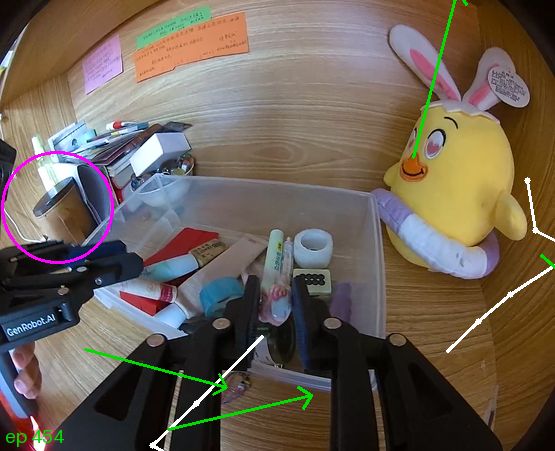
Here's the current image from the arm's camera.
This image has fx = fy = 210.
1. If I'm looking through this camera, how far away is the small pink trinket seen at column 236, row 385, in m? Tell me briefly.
0.133 m or so.
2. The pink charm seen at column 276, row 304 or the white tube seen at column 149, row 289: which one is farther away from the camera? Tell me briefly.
The white tube is the farther one.
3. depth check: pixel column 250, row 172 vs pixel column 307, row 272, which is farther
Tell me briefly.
The farther one is pixel column 250, row 172.
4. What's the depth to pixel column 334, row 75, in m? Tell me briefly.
Close to 0.205 m.
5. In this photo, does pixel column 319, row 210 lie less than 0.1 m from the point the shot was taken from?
Nope.
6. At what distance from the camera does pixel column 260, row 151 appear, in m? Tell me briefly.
0.300 m.
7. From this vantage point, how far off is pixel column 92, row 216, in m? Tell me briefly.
Estimated at 0.253 m.
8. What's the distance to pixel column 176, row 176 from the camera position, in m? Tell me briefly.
Depth: 0.232 m.
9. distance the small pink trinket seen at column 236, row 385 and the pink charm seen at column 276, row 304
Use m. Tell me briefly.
approx 0.087 m
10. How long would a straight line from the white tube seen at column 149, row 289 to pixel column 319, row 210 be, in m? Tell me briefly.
Somewhere around 0.173 m.
